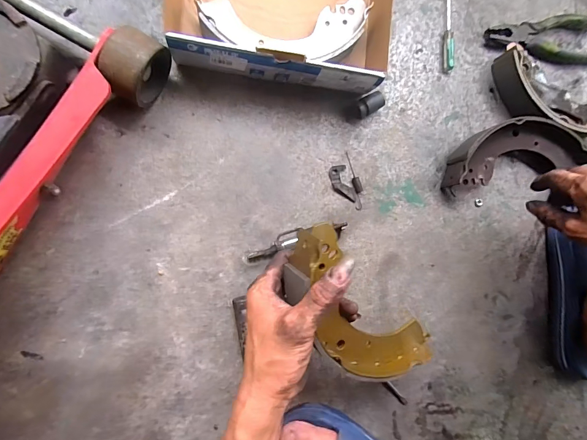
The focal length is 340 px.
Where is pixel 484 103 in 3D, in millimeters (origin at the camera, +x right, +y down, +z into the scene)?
(270, -165, 486)

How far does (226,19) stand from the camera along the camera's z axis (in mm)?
400

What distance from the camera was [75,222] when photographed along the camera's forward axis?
0.39m

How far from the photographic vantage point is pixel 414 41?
1.537 ft

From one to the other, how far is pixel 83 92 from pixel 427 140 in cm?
41.1

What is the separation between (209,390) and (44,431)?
18.5 cm

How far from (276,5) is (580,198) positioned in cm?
40.9

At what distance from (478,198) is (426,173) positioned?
0.277 feet

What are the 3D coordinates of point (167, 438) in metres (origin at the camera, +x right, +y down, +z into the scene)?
(-0.151, 0.263, 0.409)

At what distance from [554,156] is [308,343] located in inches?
17.59

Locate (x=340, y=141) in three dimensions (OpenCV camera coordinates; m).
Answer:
(0.061, -0.102, 0.449)

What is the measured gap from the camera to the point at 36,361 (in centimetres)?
39.0

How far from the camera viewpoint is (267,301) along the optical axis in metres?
0.29

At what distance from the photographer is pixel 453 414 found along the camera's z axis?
0.47 m

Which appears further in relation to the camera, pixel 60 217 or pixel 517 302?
pixel 517 302

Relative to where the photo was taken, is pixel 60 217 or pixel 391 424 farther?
pixel 391 424

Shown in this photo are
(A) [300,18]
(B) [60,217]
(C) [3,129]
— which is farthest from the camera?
(A) [300,18]

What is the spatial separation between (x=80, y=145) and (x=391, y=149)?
1.258 ft

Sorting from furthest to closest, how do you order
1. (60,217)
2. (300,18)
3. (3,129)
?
1. (300,18)
2. (60,217)
3. (3,129)

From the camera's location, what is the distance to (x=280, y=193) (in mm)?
435

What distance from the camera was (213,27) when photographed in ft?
1.27

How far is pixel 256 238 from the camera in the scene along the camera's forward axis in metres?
0.43

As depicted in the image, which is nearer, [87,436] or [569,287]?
[87,436]
